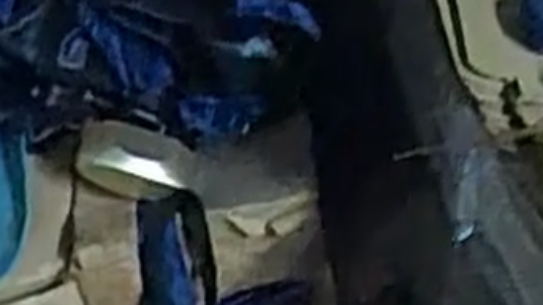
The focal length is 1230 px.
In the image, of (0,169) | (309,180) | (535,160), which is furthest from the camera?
(0,169)

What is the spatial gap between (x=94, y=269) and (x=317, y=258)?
9.6 cm

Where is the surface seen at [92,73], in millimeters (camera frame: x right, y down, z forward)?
(-79, -35, 558)

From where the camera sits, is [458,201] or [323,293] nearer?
[458,201]

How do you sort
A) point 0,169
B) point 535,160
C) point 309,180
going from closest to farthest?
point 535,160
point 309,180
point 0,169

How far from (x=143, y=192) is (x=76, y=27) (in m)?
0.077

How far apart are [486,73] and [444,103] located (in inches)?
0.78

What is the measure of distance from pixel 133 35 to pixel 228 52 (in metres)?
0.042

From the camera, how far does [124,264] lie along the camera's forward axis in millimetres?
526

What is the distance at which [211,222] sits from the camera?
21.17 inches

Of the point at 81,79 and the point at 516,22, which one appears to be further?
the point at 81,79

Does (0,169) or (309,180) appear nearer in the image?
(309,180)

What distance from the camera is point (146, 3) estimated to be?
525 millimetres

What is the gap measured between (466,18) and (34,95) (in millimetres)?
217

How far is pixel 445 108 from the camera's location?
1.493 feet

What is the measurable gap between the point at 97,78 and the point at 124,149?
0.132 feet

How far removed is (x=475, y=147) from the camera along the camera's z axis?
17.56 inches

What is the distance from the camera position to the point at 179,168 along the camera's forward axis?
0.557m

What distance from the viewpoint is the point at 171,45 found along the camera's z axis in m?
0.547

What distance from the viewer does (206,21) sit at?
21.11 inches

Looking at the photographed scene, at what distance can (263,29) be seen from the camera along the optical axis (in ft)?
1.781

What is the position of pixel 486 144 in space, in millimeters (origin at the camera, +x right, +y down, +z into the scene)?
(78, -3, 445)

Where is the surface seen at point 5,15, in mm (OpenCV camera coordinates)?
(-110, -57, 522)
